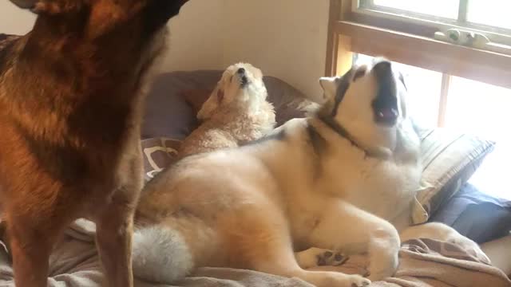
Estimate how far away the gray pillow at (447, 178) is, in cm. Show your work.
Edge pixels: (424, 126), (424, 222)
Physical size ≈ 31.4 cm
Size in the image = 222 − 126 = 96 px
Focal length ≈ 690 px
Distance = focal length × physical size / size in the image = 690 × 31.4 / 96 = 225.7 cm
